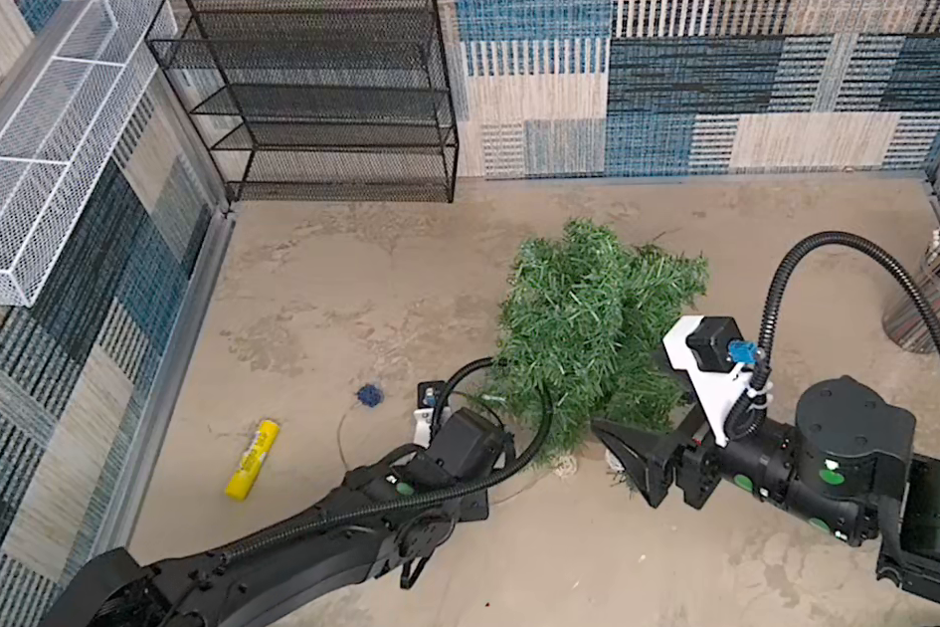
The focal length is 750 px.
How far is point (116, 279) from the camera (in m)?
0.988
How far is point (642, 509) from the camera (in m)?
0.582
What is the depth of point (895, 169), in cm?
127.1
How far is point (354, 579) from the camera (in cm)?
57.4
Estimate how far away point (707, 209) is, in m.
1.201
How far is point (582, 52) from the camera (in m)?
1.097
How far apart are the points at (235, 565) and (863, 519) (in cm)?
41.5
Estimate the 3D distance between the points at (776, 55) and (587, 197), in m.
0.356
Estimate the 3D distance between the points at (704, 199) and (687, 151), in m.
0.089
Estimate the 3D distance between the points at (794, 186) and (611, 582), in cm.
69.8
